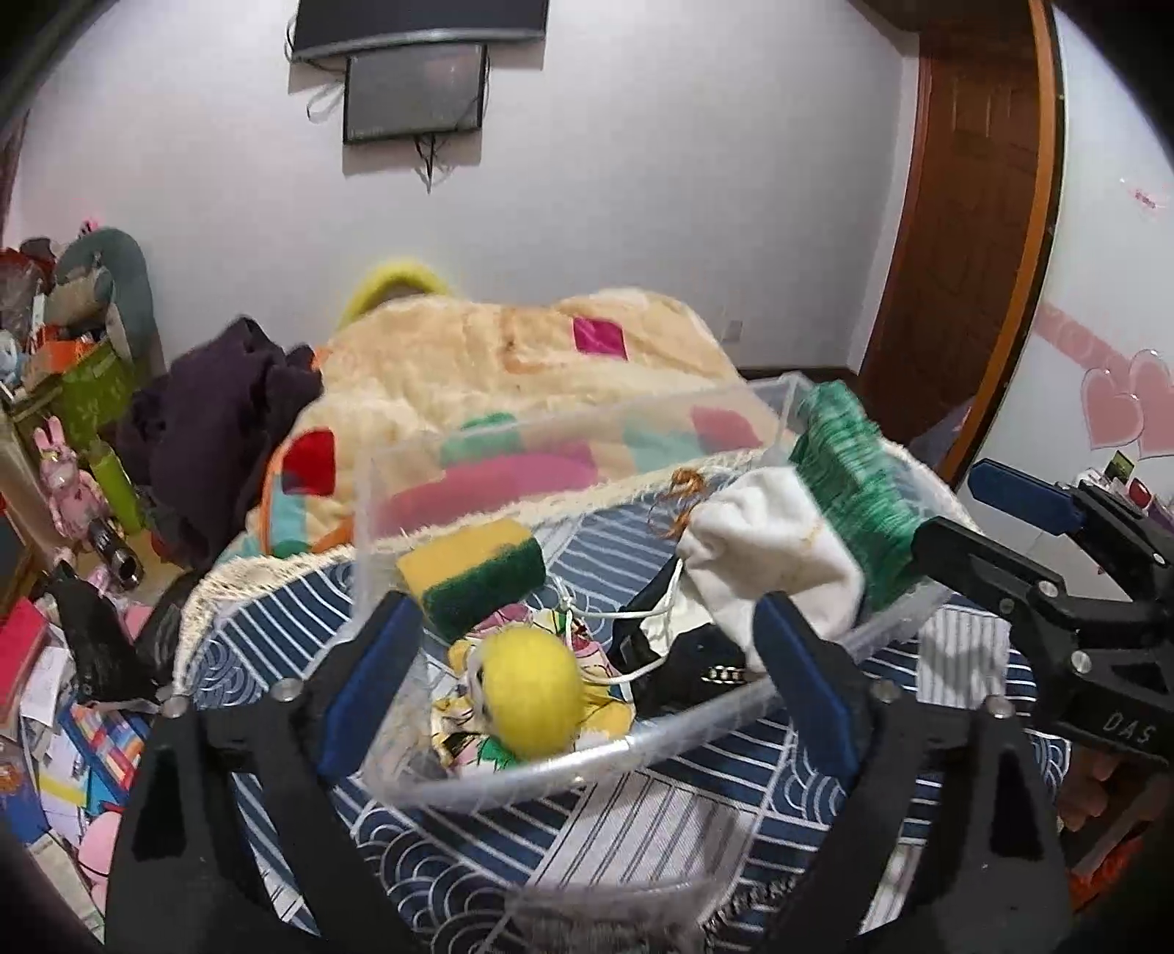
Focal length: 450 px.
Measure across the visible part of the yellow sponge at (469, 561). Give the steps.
Actual size ≈ 4.2 cm
Opposite edges: (452, 533), (498, 608)
Size in pixels = √((498 − 452)² + (608 − 533)²) = 88 px
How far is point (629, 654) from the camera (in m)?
0.18
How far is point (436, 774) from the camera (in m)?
0.14
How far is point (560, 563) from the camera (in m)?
0.25
